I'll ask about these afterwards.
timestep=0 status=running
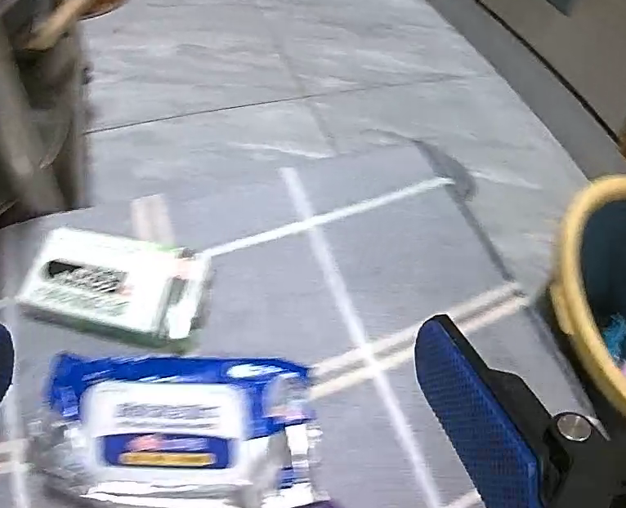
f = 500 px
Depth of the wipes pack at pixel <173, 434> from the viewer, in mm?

276mm

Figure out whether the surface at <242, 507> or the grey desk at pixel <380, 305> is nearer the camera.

the surface at <242, 507>

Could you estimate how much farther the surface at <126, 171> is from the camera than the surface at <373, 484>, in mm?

441mm

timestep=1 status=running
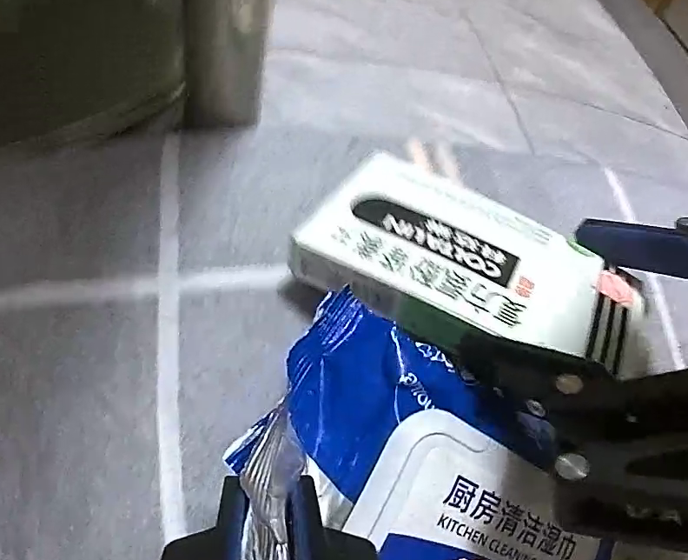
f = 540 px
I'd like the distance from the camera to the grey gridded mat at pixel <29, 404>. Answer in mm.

160mm

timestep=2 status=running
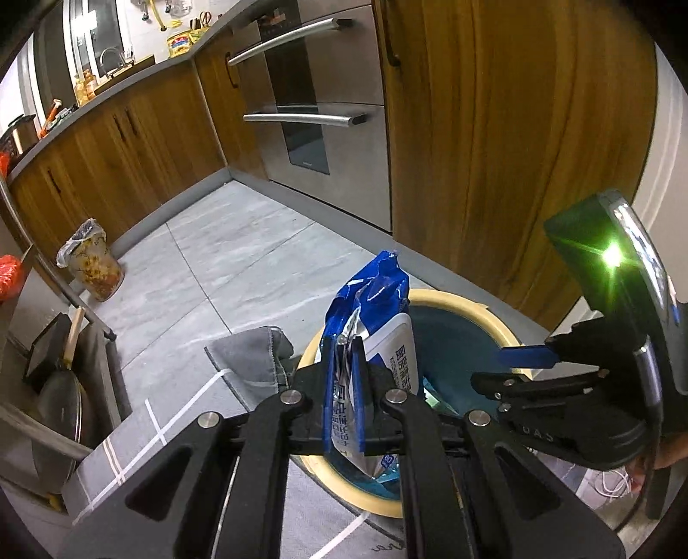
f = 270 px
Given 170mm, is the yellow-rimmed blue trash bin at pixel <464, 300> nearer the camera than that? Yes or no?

no

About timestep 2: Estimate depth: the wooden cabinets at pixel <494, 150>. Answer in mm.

314mm

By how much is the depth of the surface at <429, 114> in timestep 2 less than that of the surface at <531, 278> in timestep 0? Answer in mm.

329mm

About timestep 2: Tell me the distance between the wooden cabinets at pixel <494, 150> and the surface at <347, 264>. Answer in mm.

506mm

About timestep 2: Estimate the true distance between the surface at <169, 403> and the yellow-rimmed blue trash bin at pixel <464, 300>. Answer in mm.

683mm

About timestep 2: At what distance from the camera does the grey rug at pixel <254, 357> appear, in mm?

391mm

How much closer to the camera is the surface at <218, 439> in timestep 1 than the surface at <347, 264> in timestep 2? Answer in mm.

576mm

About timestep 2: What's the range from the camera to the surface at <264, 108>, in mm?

675mm

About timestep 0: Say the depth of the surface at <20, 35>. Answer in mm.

585mm

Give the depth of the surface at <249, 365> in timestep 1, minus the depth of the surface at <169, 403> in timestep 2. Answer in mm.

-324mm

